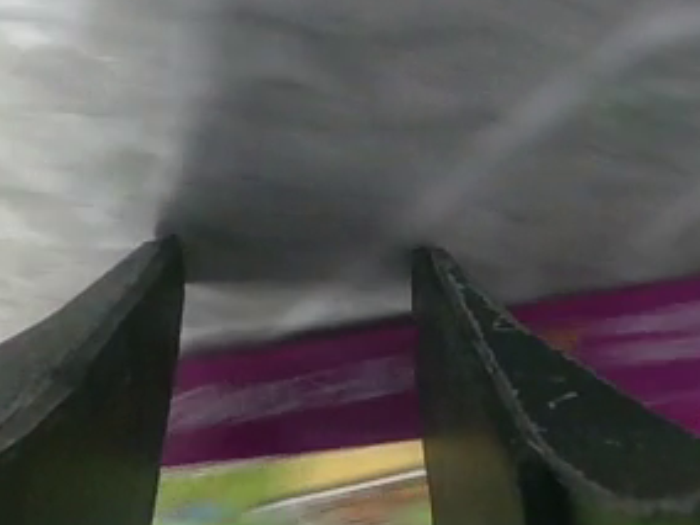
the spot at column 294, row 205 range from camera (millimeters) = 142
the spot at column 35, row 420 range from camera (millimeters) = 81
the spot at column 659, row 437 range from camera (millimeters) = 79
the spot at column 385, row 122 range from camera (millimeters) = 131
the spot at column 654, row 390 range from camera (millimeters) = 156
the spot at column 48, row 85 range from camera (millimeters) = 127
